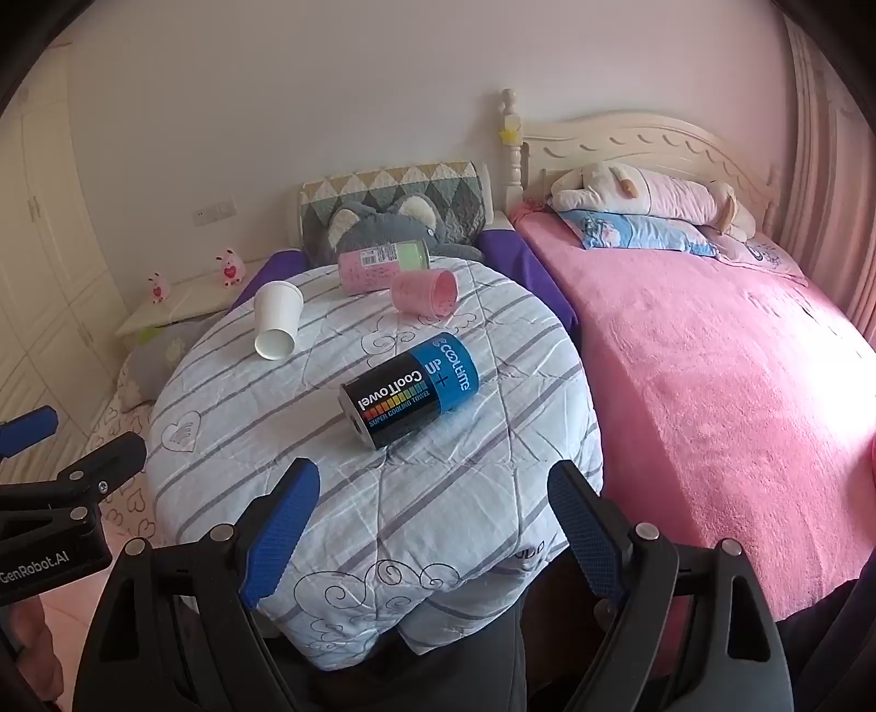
(1) If I push the white paper cup at (278, 300) from its right side, will it move toward the centre or away from the centre of the photo?
Solution: away from the centre
(2) Would the left arm have the shorter reach to the white paper cup at (278, 300), if arms stood at the photo's left and right edges?
Solution: yes
(3) Suppose you skip the small pink cup at (427, 292) except when it is farther from the camera than the grey plush toy. Do you skip the small pink cup at (427, 292)?
Solution: yes
(4) If the true camera distance of the grey plush toy were mistakenly recorded as the distance of the white paper cup at (278, 300), would the recorded value for the white paper cup at (278, 300) be too low or too high?
Solution: too high
